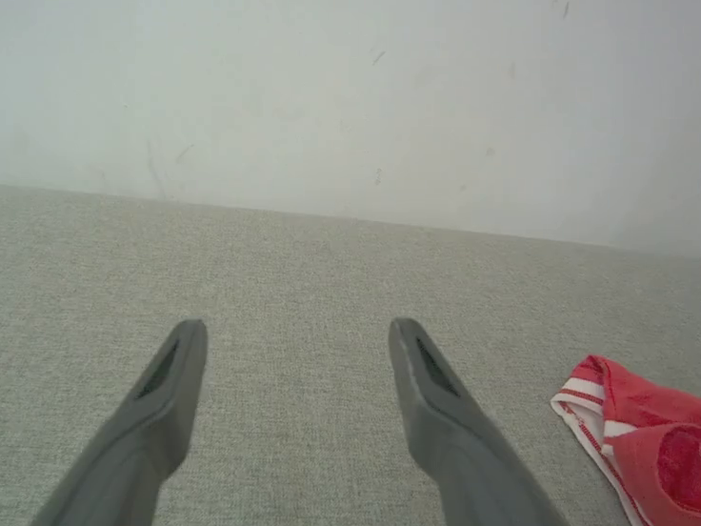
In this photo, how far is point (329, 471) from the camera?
197 millimetres

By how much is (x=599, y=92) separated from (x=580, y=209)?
151 millimetres

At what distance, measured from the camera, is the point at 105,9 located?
454 mm

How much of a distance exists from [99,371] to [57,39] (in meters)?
0.418

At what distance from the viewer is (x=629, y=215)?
649 millimetres

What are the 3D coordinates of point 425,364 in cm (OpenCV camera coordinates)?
(1.4, 2.0, 9.2)

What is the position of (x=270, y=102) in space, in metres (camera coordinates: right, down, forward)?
(-0.088, -0.178, 0.521)

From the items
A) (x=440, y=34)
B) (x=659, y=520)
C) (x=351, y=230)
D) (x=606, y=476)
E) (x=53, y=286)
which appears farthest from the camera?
(x=440, y=34)

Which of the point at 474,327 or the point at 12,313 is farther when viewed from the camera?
the point at 474,327

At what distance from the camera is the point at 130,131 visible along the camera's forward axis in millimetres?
529

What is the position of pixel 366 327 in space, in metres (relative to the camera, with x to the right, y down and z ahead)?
(0.009, 0.039, 0.283)

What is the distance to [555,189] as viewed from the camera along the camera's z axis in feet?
2.016

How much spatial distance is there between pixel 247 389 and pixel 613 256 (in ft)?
1.260

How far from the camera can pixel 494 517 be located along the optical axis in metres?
0.064

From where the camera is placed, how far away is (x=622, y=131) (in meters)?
0.579

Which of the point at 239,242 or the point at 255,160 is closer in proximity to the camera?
the point at 239,242

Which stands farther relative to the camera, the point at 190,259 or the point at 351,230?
the point at 351,230

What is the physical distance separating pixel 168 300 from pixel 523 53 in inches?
17.85

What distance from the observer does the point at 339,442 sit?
209mm

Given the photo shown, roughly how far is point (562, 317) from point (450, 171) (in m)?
0.297

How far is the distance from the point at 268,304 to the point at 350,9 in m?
0.343

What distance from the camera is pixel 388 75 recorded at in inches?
20.35

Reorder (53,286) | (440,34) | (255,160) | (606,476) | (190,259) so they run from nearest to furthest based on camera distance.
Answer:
(606,476) < (53,286) < (190,259) < (440,34) < (255,160)
